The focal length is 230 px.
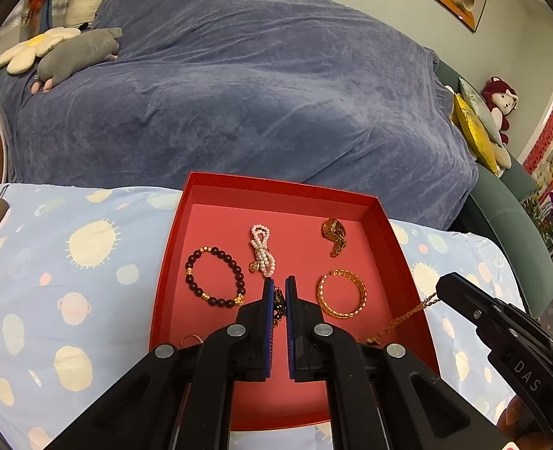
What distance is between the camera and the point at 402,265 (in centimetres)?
22.6

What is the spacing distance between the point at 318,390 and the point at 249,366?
5.96 inches

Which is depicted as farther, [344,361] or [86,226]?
[86,226]

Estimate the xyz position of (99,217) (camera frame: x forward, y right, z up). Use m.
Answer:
(0.217, -0.210, 0.009)

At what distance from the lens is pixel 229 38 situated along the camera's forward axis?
28.01 inches

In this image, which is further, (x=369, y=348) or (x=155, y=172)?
(x=155, y=172)

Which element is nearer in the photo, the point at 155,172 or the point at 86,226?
the point at 86,226

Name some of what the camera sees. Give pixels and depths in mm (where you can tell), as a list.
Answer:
- red tray [281, 184]: 264 mm
- pearl strand [262, 250]
- dark bead bracelet [215, 272]
- gold bangle [343, 295]
- blue-grey cover [262, 88]: 613 mm

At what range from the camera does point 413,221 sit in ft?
2.75

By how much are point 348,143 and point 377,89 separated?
478mm

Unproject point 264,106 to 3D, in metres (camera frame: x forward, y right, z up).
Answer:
(0.599, -0.036, 0.336)

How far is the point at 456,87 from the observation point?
40.43 inches

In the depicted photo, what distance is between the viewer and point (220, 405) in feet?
0.15

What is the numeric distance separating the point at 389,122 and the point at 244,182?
731 millimetres

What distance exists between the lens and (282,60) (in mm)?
784

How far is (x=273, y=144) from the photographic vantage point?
2.138 ft

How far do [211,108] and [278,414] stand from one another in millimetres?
668

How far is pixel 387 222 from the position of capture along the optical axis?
0.26 meters
